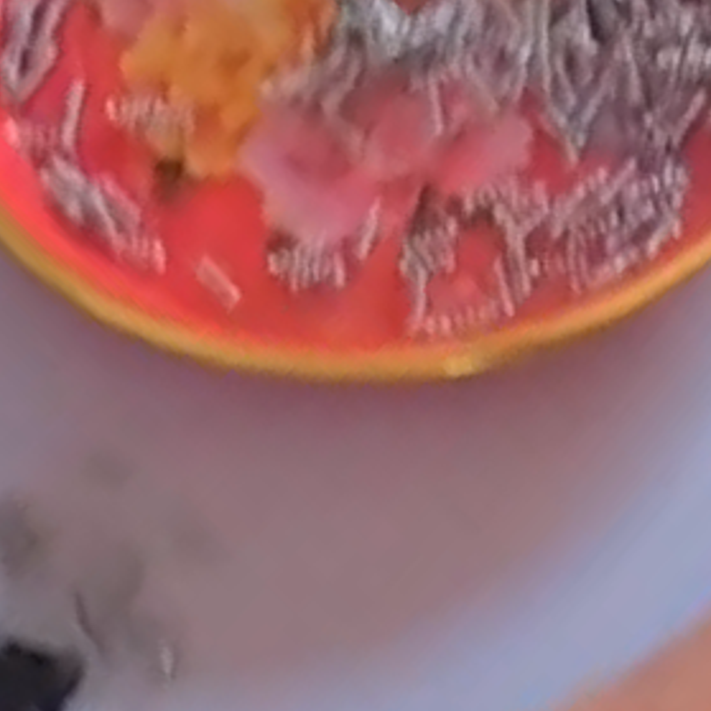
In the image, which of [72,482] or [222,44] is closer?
[72,482]

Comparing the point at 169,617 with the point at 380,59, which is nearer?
the point at 169,617

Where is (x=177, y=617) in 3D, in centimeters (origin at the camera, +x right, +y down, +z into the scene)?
(-3.6, 5.3, 33.7)

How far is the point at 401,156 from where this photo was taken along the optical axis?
372 millimetres

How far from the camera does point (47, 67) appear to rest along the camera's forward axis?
0.393 metres

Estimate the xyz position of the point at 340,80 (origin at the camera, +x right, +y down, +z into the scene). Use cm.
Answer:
(-0.4, -6.3, 37.4)

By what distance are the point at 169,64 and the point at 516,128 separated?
85 millimetres

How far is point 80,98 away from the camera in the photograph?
388mm

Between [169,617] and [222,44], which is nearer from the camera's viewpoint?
[169,617]

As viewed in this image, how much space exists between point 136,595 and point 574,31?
161mm

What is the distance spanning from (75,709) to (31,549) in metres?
0.036

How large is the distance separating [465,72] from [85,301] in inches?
4.09

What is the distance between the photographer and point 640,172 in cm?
35.9

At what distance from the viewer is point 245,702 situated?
329mm

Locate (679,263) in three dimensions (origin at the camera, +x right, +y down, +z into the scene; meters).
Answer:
(0.069, -0.020, 0.347)

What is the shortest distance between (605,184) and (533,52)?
0.040 metres

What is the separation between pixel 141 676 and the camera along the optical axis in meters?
0.333

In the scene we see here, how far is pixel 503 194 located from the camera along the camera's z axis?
36.4 cm

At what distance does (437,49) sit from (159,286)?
0.085 meters

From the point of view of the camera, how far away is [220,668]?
33.3cm

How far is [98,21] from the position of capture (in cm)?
40.0
